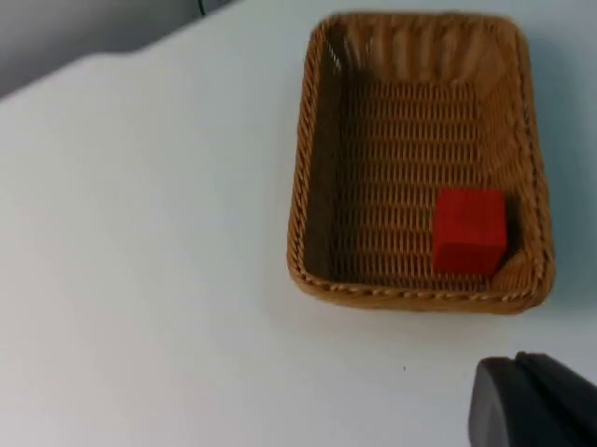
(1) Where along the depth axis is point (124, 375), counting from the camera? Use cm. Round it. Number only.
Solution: 47
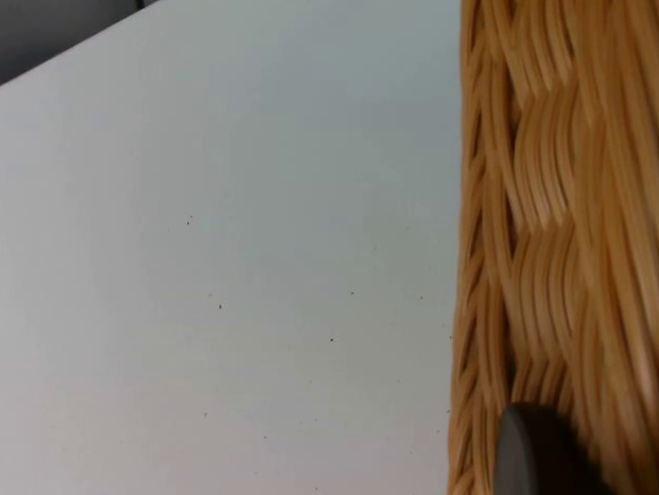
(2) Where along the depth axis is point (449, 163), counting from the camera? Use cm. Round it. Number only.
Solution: 31
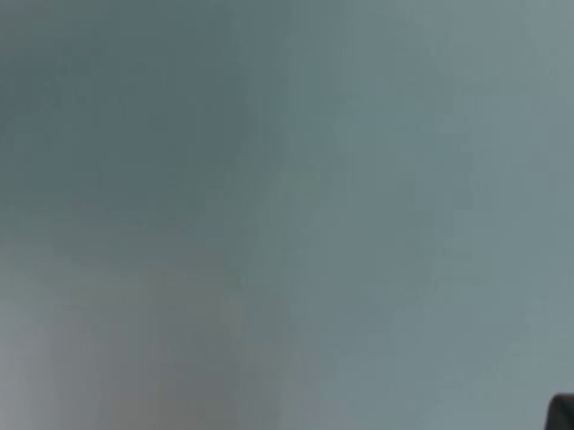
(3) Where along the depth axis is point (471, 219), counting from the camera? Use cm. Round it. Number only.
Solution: 38
